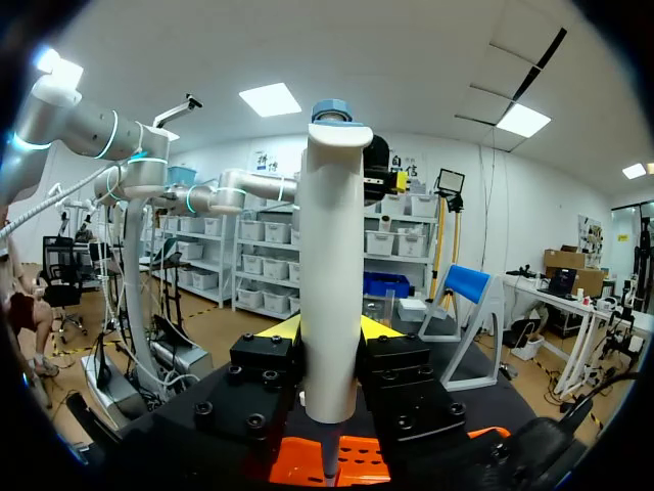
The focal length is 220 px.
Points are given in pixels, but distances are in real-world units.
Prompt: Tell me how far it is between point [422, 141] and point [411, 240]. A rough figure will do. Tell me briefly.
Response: Looks like 1.5m.

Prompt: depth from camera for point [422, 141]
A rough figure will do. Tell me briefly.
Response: That's 2.6m.

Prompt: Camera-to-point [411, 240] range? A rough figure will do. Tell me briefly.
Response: 2.1m from the camera.

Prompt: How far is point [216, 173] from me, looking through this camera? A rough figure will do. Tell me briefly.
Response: I'd say 3.3m.

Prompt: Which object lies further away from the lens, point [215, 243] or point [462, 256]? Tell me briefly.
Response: Looks like point [215, 243].

